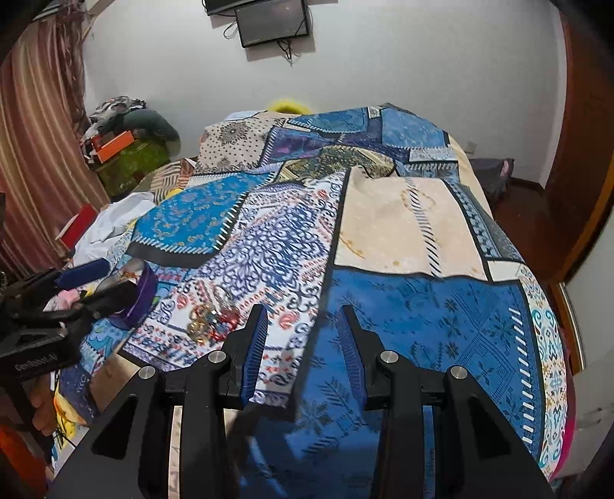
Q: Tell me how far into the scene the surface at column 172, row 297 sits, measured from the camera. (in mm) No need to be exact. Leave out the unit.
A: 213
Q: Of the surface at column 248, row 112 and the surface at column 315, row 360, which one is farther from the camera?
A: surface at column 248, row 112
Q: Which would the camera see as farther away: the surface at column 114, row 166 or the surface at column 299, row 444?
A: surface at column 114, row 166
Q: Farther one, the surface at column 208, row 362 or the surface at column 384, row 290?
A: surface at column 384, row 290
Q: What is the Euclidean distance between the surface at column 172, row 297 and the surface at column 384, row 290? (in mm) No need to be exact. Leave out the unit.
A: 200
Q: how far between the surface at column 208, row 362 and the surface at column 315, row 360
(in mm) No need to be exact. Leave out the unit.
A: 82
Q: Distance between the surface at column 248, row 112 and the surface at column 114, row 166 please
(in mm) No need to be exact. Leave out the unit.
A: 1191
